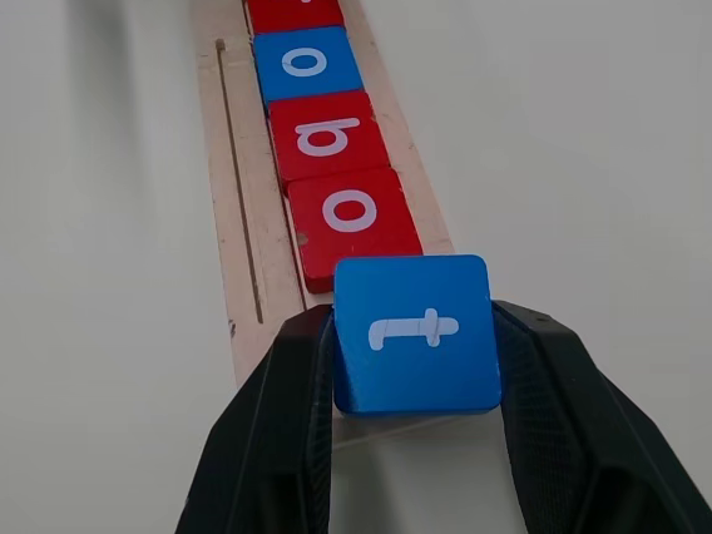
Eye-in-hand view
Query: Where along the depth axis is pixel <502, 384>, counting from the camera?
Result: approx. 0.088 m
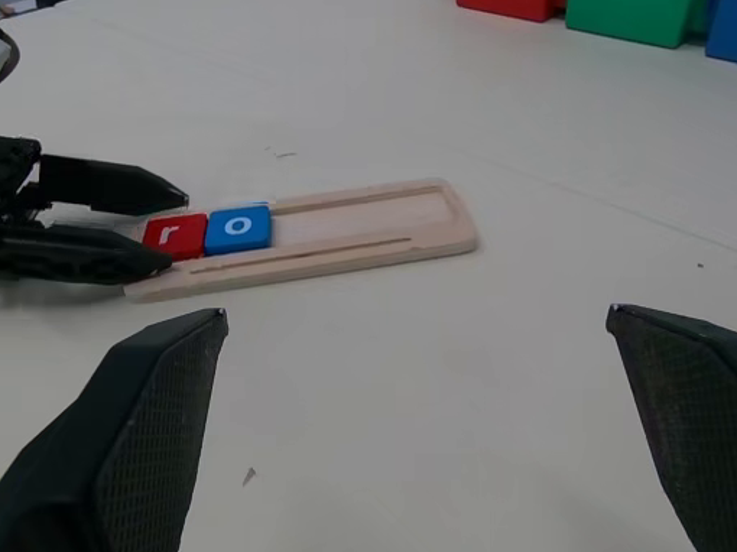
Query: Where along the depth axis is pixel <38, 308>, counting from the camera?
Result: approx. 0.260 m
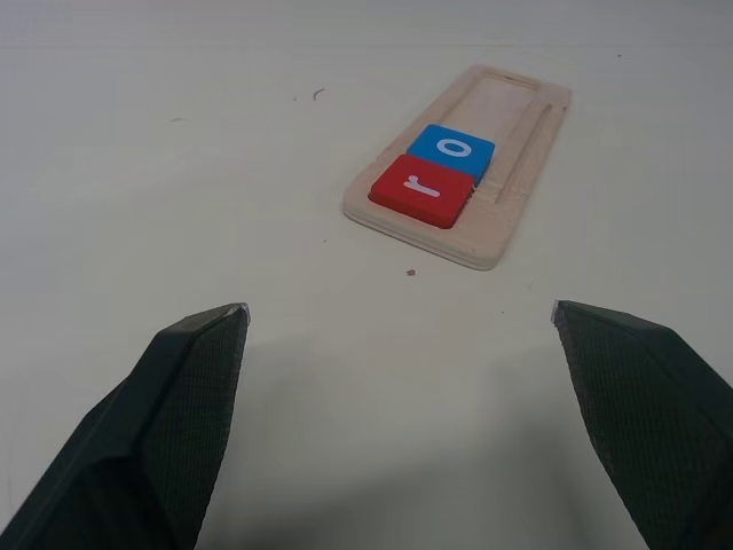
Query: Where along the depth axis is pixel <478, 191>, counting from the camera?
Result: approx. 0.180 m
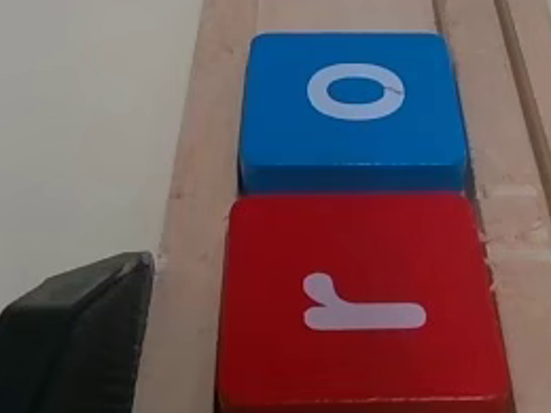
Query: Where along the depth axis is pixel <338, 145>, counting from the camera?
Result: approx. 0.113 m
